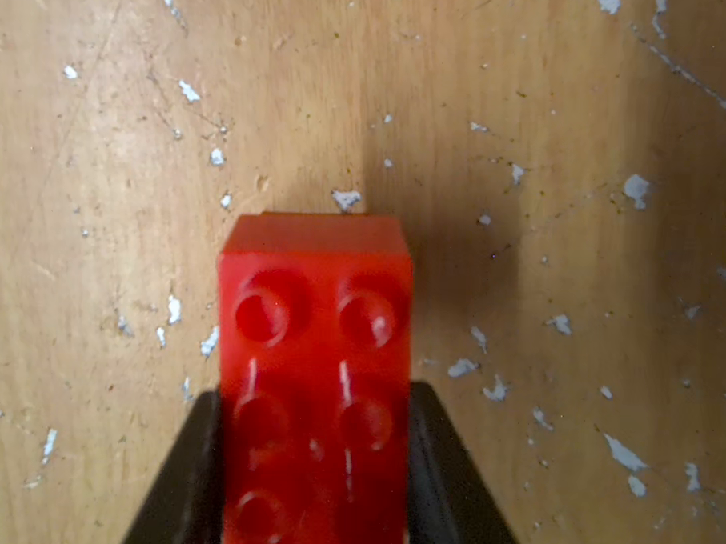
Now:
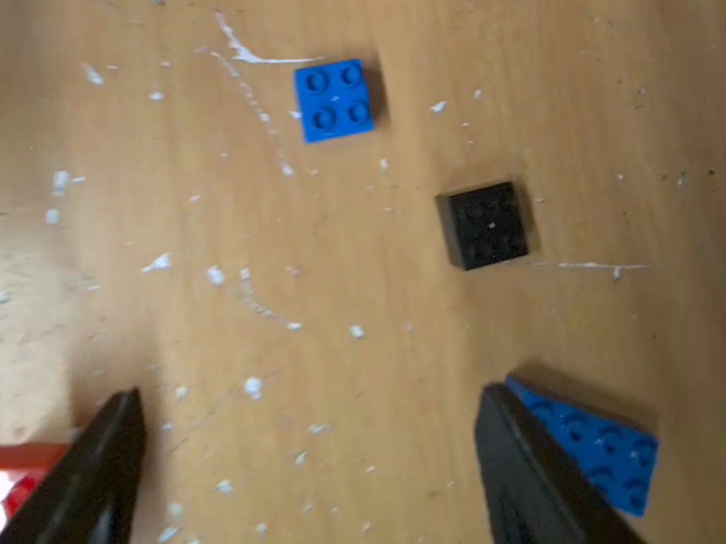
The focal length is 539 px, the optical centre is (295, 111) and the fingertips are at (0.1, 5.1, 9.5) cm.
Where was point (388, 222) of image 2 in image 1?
out of view
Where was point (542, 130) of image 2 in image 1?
out of view
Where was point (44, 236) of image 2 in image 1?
out of view
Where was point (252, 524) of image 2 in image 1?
[593, 384]
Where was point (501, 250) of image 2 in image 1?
out of view
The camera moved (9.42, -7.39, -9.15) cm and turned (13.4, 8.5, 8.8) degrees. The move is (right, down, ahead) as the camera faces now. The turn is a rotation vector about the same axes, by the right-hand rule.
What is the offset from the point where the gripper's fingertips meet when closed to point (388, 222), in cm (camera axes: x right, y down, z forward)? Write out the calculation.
In image 1: out of view, so can't triangulate
Depth by eye ~ 25.5 cm
Right of the camera ~ 4.4 cm
Down from the camera ~ 4.9 cm
From the fingertips = (right, down, depth) - fingertips = (4.4, 4.9, 25.5) - (0.1, 5.1, 9.5) = (4.3, -0.2, 16.0) cm
Would the fingertips close on that exact spot? no
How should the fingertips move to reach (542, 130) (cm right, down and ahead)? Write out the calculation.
In image 1: out of view, so can't triangulate
Depth by eye ~ 26.5 cm
Right of the camera = (x - centre x) * depth / focal length = (542 - 295) * 26.5 / 539 = 12.1 cm
Down from the camera = (y - centre y) * depth / focal length = (130 - 111) * 26.5 / 539 = 0.9 cm
From the fingertips = (right, down, depth) - fingertips = (12.1, 0.9, 26.5) - (0.1, 5.1, 9.5) = (12.0, -4.2, 17.0) cm
Would the fingertips close on that exact spot? no
